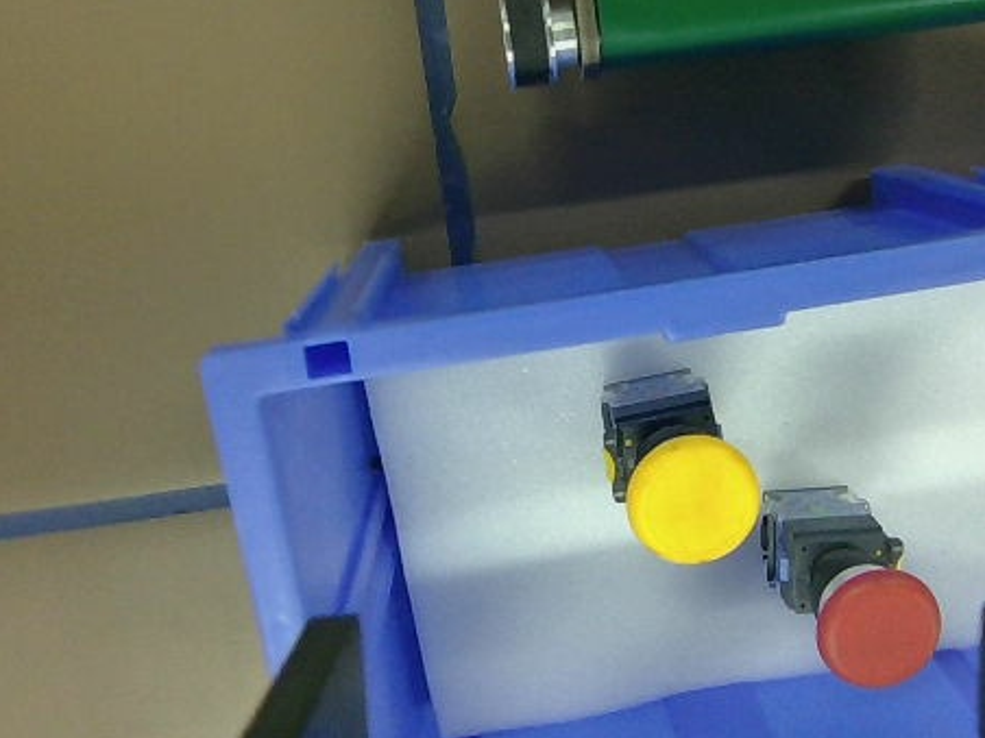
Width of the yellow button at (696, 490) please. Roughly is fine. 4 centimetres
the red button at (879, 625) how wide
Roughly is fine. 4 centimetres
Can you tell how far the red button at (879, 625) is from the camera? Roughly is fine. 31 centimetres
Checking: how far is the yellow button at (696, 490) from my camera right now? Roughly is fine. 30 centimetres
